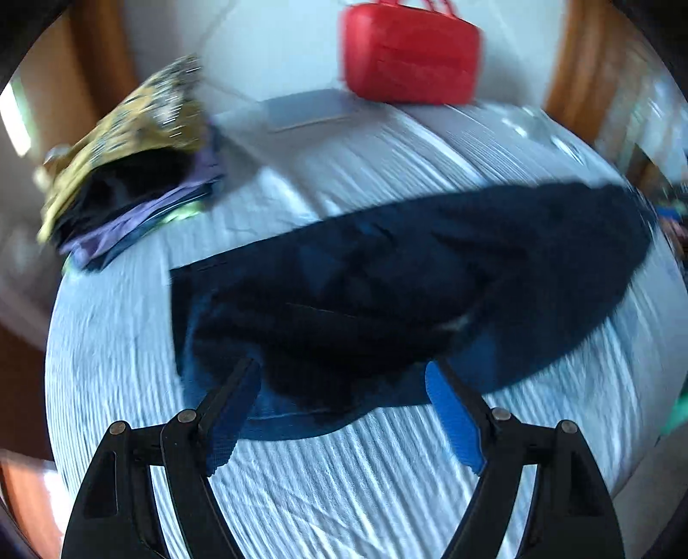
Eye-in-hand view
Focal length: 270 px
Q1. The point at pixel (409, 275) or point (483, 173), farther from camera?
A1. point (483, 173)

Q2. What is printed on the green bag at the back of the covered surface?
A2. The bag is red, with no visible print.

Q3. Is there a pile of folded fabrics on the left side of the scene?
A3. Yes, a pile of folded fabrics is on the left side.

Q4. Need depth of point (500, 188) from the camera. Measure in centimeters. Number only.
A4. 30.3

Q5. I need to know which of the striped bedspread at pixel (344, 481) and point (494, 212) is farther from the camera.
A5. point (494, 212)

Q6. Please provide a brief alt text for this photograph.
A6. A two-fingered gripper is positioned over dark fabric spread on a pale, cloth-covered surface.

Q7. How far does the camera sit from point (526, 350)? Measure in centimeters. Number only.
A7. 19.9

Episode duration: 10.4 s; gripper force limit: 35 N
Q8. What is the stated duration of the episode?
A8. 10.4 s

